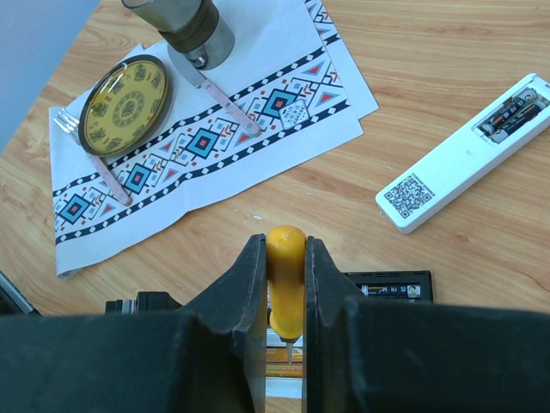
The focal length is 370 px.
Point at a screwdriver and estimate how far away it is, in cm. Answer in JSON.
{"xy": [286, 237], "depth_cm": 13.5}
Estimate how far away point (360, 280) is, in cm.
27.7
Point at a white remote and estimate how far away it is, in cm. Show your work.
Location: (532, 105)
Endpoints: (458, 130), (489, 170)
Size in pixels = sqrt((489 - 458)^2 + (170 - 130)^2) = 51 px
Actual size: about 3.7 cm
Distance from the camera = focal length * actual size / size in pixels = 370 * 3.7 / 51 = 26.8 cm
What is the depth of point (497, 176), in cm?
27.3
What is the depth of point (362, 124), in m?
0.34
